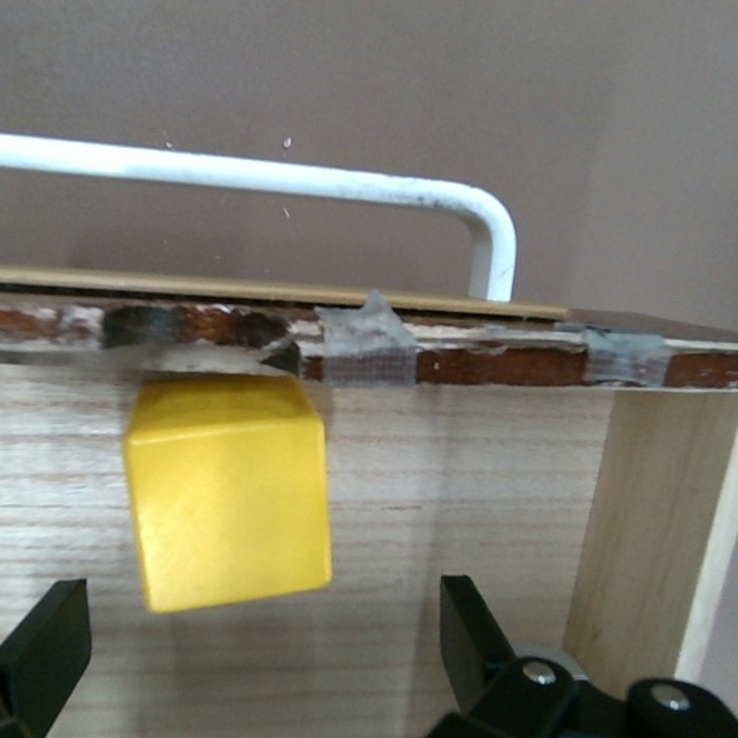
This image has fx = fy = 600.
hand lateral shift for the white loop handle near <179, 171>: left 0.019 metres
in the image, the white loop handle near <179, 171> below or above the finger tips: above
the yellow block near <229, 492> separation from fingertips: 0.038 metres
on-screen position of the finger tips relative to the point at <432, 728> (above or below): above
